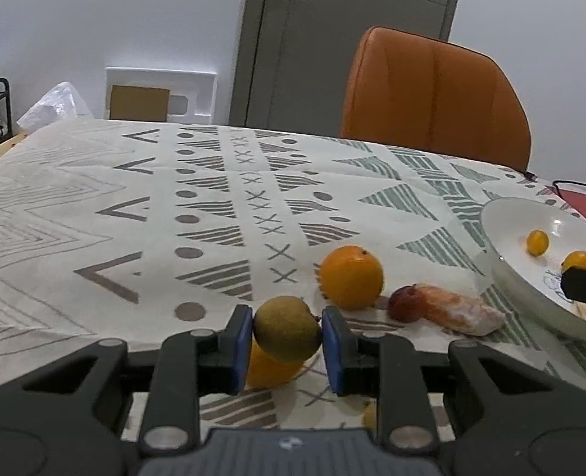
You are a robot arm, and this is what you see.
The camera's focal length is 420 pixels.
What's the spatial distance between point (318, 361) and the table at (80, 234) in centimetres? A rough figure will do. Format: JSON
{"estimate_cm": 19}
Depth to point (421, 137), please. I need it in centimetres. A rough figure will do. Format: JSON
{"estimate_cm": 83}
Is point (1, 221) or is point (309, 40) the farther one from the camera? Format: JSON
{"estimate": "point (309, 40)"}
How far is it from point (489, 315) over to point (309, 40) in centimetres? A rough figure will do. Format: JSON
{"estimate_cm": 155}
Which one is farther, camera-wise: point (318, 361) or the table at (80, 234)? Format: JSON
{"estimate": "table at (80, 234)"}
